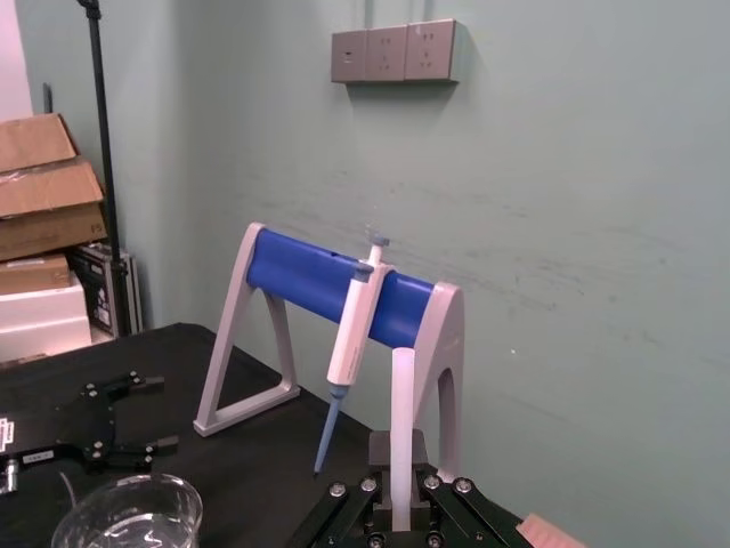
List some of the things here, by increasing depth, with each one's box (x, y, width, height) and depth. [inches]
- glass beaker: [51, 474, 152, 74], 14.2 in
- white pipette: [314, 235, 77, 241], 16.4 in
- blue and white pipette stand: [194, 223, 270, 259], 16.9 in
- white box: [0, 274, 87, 57], 56.7 in
- cardboard box: [0, 114, 106, 147], 58.9 in
- cardboard box: [0, 255, 71, 41], 59.4 in
- white box: [0, 315, 91, 47], 59.9 in

